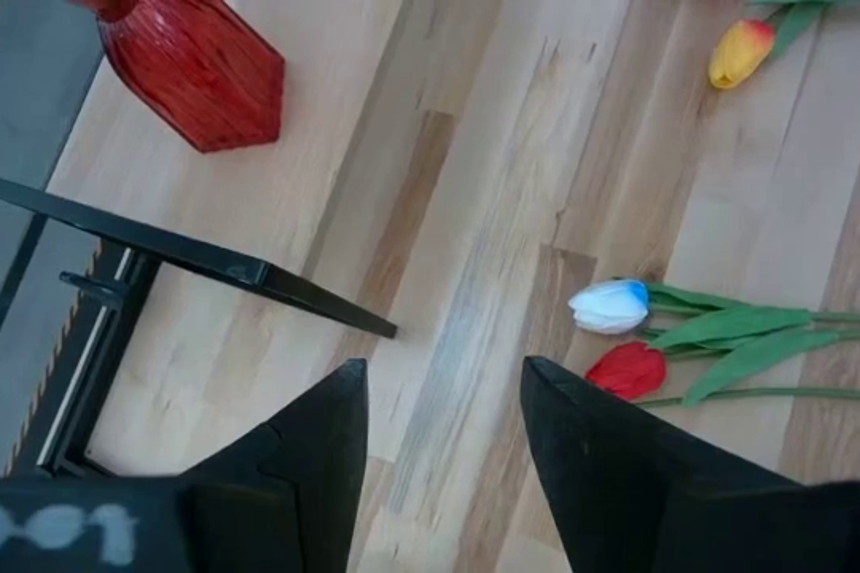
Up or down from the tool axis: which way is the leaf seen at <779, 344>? down
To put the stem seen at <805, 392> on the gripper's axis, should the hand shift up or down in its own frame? down
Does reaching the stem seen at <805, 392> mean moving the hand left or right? right
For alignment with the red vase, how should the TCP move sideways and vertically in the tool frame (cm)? 10.4 centimetres left; 7.3 centimetres up
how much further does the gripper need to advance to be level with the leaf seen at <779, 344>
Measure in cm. 18.3 centimetres
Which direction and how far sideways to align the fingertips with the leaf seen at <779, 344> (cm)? 21.6 centimetres right
